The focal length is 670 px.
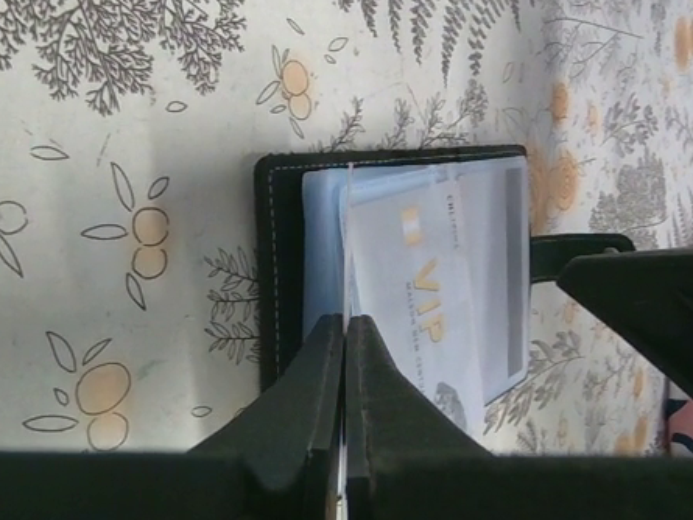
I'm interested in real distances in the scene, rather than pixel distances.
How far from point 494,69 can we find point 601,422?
0.229 metres

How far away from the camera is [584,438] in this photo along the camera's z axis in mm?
371

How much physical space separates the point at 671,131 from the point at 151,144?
1.428 feet

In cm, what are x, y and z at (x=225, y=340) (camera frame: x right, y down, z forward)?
(-3.1, 2.0, 17.0)

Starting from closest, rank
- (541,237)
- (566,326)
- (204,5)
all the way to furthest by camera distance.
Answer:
(204,5) < (541,237) < (566,326)

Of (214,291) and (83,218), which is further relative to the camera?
(214,291)

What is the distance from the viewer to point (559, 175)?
0.325 m

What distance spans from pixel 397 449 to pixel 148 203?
95 mm

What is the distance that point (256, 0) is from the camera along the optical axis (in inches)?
6.73

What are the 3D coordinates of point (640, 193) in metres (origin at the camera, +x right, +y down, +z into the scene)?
(0.189, -0.043, 0.425)

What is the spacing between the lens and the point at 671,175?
1.586 feet

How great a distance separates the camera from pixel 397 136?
0.221 metres

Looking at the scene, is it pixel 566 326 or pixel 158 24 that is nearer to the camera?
pixel 158 24

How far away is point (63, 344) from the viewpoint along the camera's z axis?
0.452 feet

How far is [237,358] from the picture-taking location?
0.174m

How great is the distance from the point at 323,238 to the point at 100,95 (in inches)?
2.54

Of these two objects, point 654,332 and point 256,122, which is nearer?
point 256,122

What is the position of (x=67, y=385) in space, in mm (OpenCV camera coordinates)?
(-57, 26, 139)

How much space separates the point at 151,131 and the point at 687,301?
0.180m

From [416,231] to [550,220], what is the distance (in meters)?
0.137

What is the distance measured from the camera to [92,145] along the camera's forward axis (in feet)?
0.459

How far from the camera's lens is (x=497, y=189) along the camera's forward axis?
0.828ft

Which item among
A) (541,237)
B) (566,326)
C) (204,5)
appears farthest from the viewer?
(566,326)
